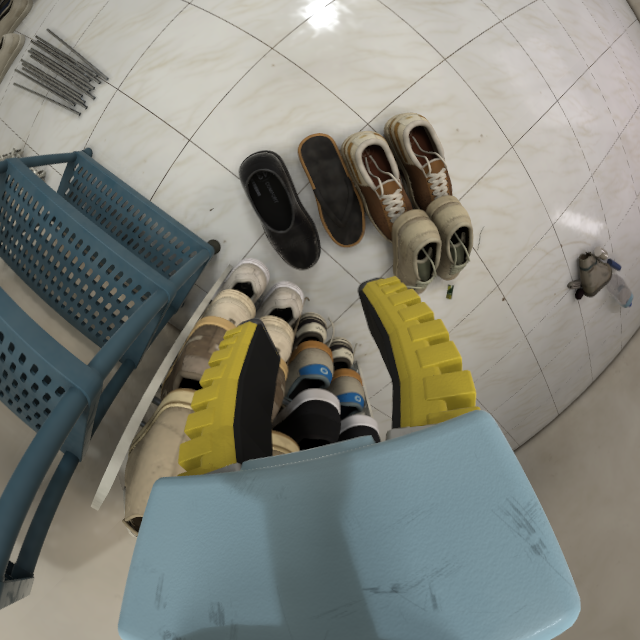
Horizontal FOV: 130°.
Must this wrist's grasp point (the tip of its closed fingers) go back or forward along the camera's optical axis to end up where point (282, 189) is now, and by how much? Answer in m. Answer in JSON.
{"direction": "forward", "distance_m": 0.418}

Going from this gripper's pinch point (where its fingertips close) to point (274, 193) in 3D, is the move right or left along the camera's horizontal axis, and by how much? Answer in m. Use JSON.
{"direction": "left", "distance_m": 0.096}

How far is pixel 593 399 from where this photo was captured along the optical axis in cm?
104.9

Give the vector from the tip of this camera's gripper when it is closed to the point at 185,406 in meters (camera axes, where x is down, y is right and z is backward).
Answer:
(0.088, -0.142, -0.129)

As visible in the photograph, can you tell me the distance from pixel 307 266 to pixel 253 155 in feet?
0.895

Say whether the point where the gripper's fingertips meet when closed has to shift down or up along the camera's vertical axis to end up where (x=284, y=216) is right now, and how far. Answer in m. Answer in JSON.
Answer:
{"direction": "up", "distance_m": 0.235}

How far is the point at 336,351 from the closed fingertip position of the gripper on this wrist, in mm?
589

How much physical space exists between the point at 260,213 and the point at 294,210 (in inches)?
3.77

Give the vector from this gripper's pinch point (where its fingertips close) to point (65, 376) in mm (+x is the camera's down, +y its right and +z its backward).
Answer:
(53, -255, -59)

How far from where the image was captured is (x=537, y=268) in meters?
0.741

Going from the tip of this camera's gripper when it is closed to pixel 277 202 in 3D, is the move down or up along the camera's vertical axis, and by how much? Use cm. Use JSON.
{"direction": "up", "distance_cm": 26.0}

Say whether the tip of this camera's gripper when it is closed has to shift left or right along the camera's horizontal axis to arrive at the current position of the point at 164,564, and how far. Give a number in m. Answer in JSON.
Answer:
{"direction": "left", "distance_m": 0.028}

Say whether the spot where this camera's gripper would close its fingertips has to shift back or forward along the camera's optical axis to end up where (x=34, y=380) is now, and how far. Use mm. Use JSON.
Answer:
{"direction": "forward", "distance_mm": 60}

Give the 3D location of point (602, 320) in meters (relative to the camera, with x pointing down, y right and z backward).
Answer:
(0.002, 1.364, -0.877)

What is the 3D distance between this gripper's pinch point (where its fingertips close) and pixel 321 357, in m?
0.424

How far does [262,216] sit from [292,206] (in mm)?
97

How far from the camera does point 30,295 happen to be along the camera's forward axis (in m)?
0.422

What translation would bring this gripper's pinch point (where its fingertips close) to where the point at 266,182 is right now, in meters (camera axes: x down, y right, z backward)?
(-0.297, -0.112, -0.405)

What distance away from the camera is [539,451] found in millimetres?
1181

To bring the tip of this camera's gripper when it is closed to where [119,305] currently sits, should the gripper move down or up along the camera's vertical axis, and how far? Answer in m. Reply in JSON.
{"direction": "up", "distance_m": 0.030}
